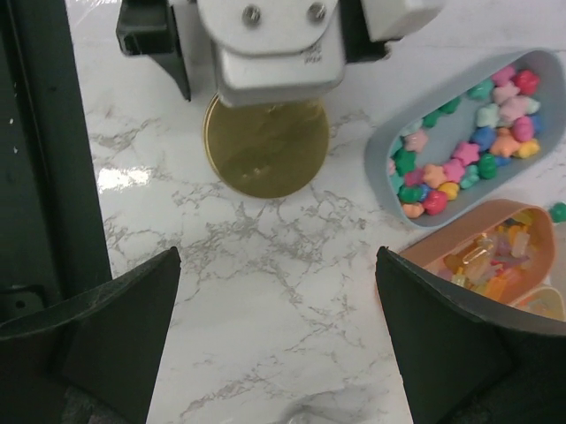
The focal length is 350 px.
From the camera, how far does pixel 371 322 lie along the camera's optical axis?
374 mm

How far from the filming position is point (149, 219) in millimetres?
284

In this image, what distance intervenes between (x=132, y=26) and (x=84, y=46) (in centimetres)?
13.2

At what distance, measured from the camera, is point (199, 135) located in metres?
0.277

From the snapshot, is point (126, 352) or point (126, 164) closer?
point (126, 352)

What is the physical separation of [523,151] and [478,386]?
0.328 m

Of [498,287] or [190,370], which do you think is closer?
[190,370]

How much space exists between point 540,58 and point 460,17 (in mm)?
79

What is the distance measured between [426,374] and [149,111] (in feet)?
0.818

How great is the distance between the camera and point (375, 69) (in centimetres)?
29.9

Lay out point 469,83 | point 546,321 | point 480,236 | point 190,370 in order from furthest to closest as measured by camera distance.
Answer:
point 480,236 > point 190,370 > point 469,83 > point 546,321

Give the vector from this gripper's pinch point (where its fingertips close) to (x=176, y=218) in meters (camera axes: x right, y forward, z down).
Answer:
(-0.086, 0.140, -0.016)

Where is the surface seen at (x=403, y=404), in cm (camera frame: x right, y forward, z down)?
(15.1, 42.2, 23.6)

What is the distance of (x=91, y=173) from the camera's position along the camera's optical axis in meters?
0.267

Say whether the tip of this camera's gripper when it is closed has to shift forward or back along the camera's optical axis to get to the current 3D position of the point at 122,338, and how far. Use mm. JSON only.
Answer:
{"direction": "back", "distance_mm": 52}

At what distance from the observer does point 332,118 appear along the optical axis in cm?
30.1

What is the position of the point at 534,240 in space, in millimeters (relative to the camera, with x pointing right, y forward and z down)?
(270, 365, 30)

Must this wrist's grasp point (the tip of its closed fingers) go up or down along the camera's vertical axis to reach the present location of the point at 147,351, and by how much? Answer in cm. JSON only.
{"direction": "down", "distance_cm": 2.6}

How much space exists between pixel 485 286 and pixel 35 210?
0.431 m

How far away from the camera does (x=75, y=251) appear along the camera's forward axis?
284 millimetres

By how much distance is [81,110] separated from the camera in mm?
253

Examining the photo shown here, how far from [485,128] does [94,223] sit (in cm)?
35.7

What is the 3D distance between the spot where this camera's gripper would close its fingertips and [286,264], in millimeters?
181

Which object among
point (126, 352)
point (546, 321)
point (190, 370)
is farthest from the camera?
point (190, 370)

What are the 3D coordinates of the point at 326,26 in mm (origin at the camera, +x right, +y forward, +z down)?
(14, 104, -56)

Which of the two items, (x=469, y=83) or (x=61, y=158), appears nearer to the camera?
(x=61, y=158)

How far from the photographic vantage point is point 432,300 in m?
0.096
